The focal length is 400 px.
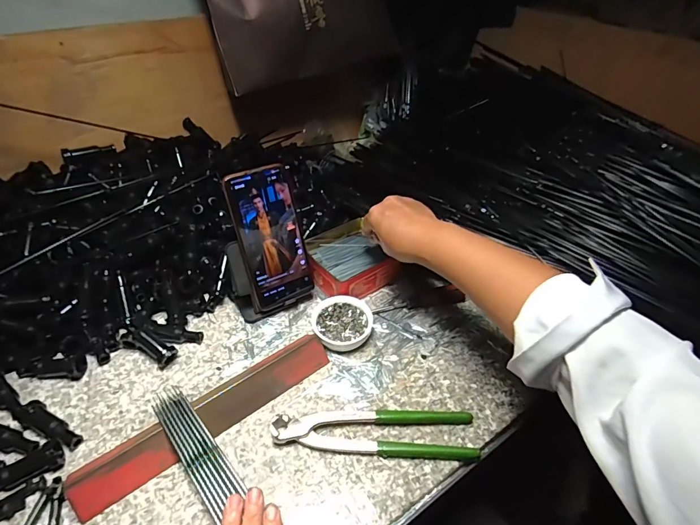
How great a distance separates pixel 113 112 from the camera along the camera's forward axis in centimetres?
58.3

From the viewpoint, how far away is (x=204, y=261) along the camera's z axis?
52.2cm

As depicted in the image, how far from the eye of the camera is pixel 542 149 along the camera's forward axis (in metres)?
0.538

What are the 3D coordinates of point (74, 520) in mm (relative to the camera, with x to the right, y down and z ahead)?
(-234, 219, 341)

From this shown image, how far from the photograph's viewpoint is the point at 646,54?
2.118ft

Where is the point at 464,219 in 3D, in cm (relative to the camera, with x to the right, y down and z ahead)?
(15.8, -6.0, 55.3)

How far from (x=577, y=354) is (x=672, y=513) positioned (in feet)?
0.337

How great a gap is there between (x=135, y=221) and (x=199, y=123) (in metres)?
0.215

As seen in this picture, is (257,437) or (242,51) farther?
(242,51)

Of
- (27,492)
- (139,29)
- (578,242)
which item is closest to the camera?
(27,492)

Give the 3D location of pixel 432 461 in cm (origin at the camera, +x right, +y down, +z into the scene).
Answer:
(7.9, 19.0, 38.4)

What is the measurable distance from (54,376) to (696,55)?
0.925m

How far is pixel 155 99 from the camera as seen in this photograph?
1.984 ft

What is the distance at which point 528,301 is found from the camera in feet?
1.082

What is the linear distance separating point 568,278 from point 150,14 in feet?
2.421

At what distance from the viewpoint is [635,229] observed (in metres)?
0.463

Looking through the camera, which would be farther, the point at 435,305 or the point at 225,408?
the point at 435,305

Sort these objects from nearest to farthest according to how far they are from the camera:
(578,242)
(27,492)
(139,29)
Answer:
(27,492)
(578,242)
(139,29)

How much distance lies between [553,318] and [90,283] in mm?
506

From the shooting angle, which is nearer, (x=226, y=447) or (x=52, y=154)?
(x=226, y=447)

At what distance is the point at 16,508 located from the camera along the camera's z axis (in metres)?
0.341

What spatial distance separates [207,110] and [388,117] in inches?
12.29

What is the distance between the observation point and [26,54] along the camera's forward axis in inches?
19.78
